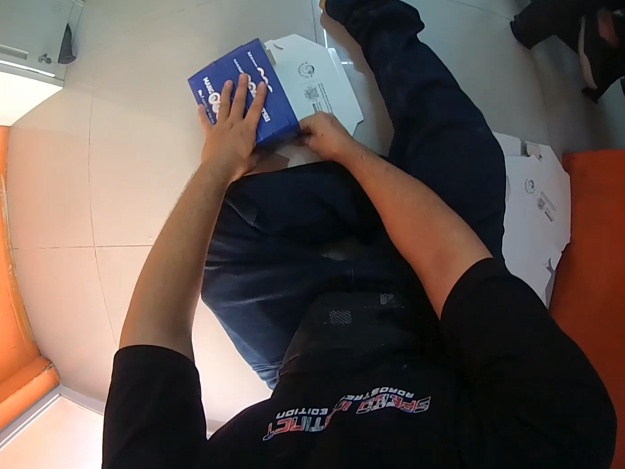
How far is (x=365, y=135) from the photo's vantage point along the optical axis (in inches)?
20.01

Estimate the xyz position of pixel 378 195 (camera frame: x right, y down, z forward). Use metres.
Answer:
(0.091, -0.054, 0.369)

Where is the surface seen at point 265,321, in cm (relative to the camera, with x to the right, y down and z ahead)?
(-7.0, 13.2, 40.1)

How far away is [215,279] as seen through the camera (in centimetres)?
40.2

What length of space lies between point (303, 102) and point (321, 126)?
115mm

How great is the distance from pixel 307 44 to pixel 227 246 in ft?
1.438

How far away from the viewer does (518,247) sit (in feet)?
1.688

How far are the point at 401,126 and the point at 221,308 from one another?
1.325 ft

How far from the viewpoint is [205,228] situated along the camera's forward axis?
32.3cm

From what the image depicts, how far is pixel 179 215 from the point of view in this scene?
31.3 centimetres

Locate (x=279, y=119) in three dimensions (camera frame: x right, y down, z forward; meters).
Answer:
(-0.048, -0.180, 0.405)

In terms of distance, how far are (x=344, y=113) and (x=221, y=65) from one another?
0.818 ft

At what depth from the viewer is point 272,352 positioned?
1.338 feet

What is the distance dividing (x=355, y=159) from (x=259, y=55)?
240 mm

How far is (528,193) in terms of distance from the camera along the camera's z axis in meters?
0.493

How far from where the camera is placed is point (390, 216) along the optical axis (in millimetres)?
348

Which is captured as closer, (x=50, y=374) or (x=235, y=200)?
(x=235, y=200)

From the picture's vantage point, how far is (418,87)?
375 millimetres

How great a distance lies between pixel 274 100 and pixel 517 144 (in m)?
0.552
